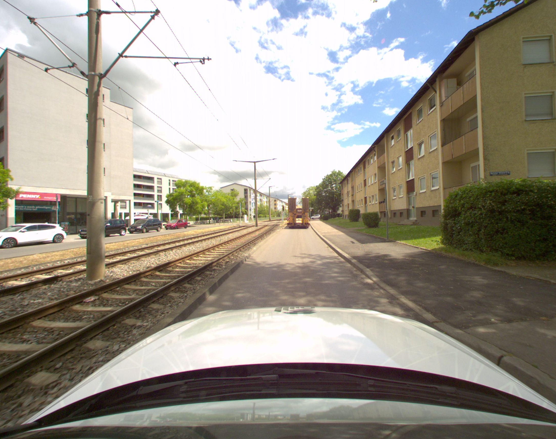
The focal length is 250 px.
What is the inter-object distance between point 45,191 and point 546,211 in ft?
114

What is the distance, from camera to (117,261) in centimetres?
928

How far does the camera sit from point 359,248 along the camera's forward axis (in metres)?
9.58

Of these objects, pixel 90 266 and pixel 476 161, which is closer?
pixel 90 266

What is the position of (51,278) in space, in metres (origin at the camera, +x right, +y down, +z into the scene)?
(-5.92, 1.52, 6.88)

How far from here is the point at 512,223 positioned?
5990mm

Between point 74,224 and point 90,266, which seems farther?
point 74,224

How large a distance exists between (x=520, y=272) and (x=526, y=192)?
7.44 ft

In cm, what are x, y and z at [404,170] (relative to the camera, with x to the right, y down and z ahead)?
(1180, -448, 2214)

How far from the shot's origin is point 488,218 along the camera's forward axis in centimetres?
608

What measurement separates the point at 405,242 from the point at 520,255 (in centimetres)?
428

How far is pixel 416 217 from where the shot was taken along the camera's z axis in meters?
20.5

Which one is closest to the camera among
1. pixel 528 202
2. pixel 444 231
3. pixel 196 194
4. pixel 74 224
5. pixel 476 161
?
pixel 528 202

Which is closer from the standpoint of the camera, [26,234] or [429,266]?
[429,266]

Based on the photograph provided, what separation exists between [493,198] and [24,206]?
3635 cm

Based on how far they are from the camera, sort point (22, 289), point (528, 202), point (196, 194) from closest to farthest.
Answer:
point (528, 202) → point (22, 289) → point (196, 194)

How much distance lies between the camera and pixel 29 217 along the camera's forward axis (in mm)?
35010

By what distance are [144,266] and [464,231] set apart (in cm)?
989

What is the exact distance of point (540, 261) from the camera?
5549 millimetres

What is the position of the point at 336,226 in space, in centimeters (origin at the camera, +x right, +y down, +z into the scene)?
(660, 77, 2733)

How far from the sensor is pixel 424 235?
11357mm

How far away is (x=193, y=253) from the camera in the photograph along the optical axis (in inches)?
414

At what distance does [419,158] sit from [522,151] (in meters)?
7.88
